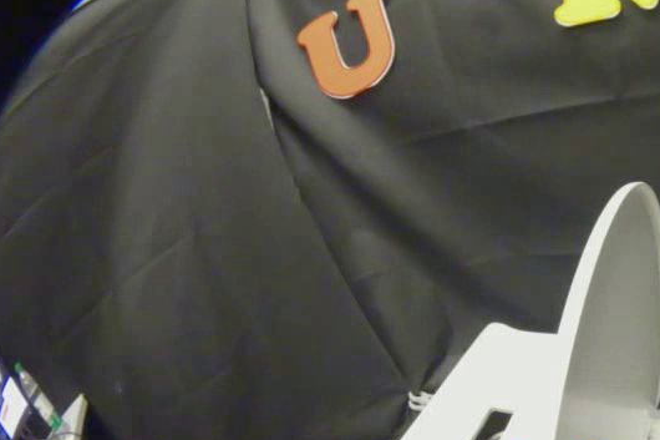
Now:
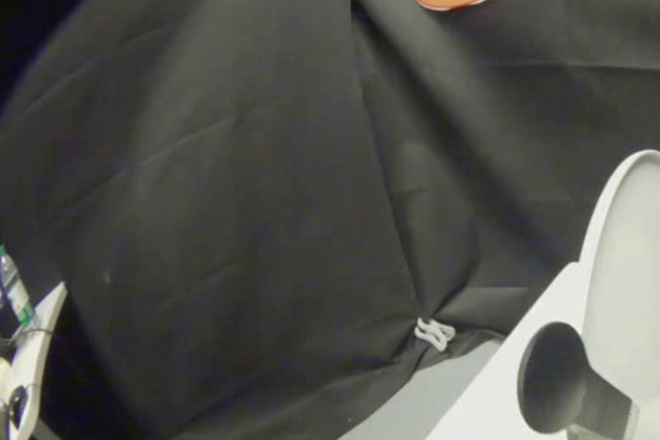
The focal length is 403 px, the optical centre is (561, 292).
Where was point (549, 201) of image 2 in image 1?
[494, 260]
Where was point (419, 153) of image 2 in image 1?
[367, 238]
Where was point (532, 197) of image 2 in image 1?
[477, 260]
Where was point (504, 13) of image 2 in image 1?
[399, 88]
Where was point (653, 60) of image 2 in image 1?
[540, 102]
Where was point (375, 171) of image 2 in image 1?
[331, 262]
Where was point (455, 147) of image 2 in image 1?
[397, 226]
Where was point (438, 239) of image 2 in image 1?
[408, 314]
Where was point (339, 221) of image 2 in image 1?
[311, 313]
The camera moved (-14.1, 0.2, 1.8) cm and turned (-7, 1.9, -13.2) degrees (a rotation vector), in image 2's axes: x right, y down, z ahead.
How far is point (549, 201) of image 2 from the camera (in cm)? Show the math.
In image 1: (494, 260)
Lens distortion: too large to triangulate
Estimated depth ~ 103.1 cm
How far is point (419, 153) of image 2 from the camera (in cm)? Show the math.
In image 1: (367, 238)
Lens distortion: too large to triangulate
Estimated depth ~ 99.8 cm
